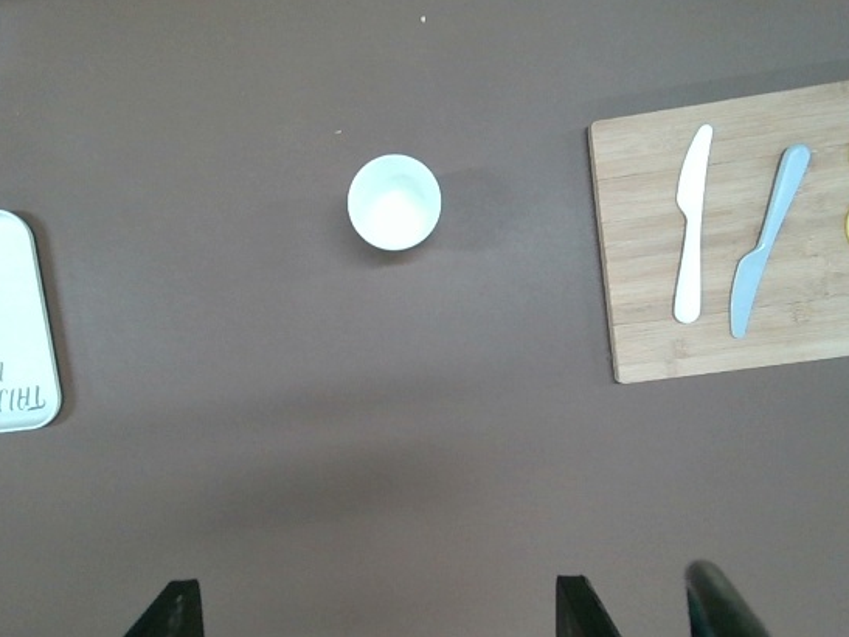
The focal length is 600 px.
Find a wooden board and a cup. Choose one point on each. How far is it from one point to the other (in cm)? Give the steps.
Wooden board: pixel (829, 302), depth ≈ 53.7 cm
Cup: pixel (395, 194), depth ≈ 52.8 cm
Offset in the image plane ≈ 40.2 cm
Depth offset = 53.7 - 52.8 = 0.9 cm
Distance = sqrt(offset in the image plane^2 + depth offset^2) = sqrt(40.2^2 + 0.9^2) = 40.2 cm
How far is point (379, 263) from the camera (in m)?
0.574
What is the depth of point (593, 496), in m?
0.581
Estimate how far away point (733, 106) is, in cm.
52.4
